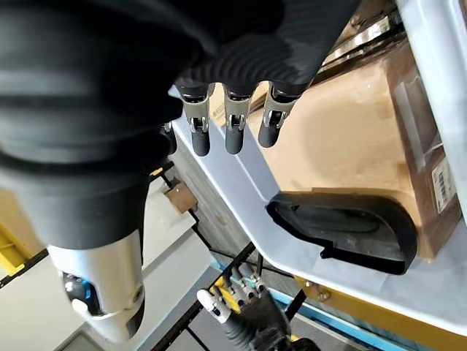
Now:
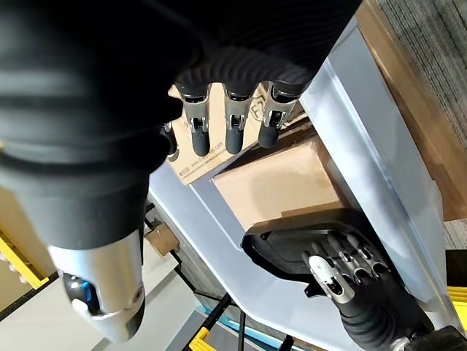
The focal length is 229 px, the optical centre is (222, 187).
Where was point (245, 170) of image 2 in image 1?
hidden
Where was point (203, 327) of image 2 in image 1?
[221, 277]
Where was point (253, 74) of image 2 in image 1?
on the gripper
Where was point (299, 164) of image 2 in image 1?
[359, 91]
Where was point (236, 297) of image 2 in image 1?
[261, 245]
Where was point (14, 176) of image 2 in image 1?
on the gripper
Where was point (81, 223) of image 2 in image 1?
on the gripper
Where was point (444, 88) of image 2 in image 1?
out of view
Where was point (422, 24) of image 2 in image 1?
out of view
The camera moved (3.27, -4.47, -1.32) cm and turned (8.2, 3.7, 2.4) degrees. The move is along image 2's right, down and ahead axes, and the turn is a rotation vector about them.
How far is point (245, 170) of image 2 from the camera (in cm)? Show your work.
In image 1: hidden, so can't triangulate
Depth by eye: about 36.3 cm
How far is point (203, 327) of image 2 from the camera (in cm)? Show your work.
In image 1: (221, 277)
Lens distortion: small
With the camera's turn undone = (221, 277) rotated by (-8.2, -3.7, -2.4) degrees = (210, 318)
Shift in y = 318 - 327 = -9 px, too small to triangulate
Depth by eye: about 91.9 cm
